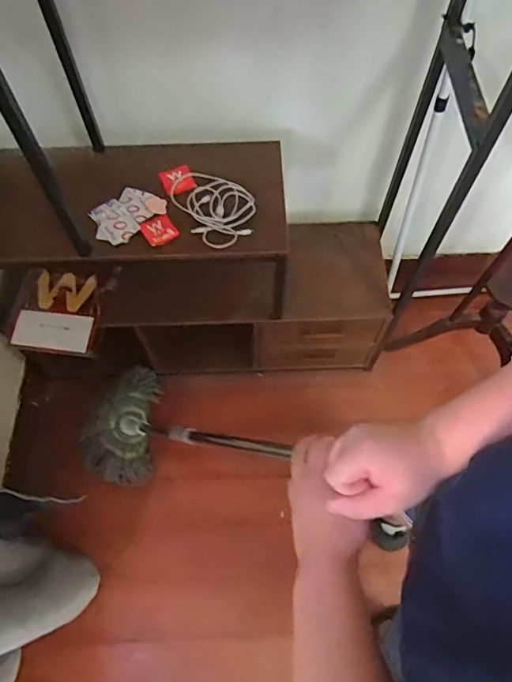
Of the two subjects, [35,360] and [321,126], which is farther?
[35,360]

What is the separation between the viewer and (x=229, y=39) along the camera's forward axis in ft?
3.079

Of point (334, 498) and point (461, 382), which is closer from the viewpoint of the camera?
point (334, 498)

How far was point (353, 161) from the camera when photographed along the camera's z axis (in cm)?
118.8

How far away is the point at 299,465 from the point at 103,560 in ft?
2.943

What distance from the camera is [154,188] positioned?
1067 mm

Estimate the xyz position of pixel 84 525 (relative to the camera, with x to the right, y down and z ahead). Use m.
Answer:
(-0.432, 0.464, 1.249)

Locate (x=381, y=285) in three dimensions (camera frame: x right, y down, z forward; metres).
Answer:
(0.314, -0.140, 1.248)

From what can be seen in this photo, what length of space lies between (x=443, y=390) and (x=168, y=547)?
2.967 ft

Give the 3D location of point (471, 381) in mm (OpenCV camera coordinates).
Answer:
(650, 123, 1500)

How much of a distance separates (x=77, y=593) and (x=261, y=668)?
547 millimetres

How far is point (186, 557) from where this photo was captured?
4.220 ft

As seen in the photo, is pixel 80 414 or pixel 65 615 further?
pixel 80 414

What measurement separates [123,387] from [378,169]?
88.1 centimetres

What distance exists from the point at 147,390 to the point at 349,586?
1062mm

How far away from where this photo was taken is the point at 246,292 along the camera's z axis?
127.7cm

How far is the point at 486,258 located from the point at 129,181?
3.639ft

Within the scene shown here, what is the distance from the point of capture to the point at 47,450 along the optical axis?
1.310 meters

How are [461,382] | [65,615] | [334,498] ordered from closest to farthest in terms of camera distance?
1. [334,498]
2. [65,615]
3. [461,382]

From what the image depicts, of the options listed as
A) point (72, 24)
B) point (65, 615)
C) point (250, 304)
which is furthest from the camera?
point (250, 304)

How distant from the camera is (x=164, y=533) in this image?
50.09 inches

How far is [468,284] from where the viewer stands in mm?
1581

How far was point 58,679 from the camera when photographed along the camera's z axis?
1.136 m
